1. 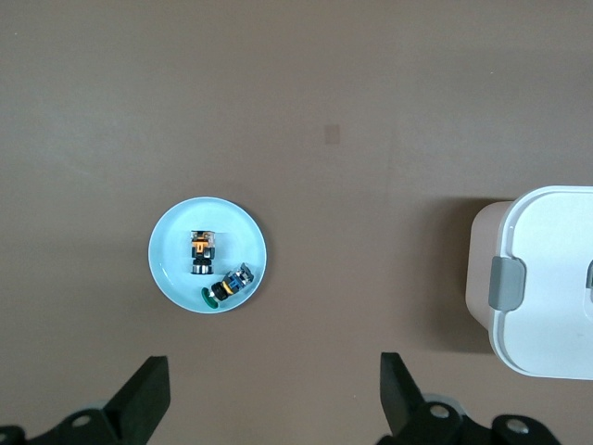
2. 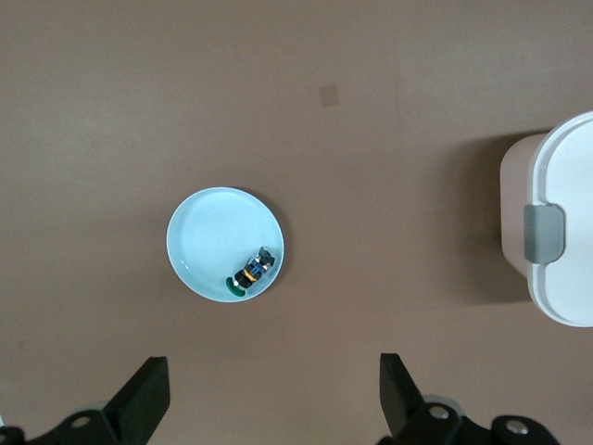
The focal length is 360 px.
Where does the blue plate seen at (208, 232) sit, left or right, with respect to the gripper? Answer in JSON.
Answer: {"answer": "left"}
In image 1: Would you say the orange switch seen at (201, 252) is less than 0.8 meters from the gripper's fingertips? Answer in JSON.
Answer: {"answer": true}
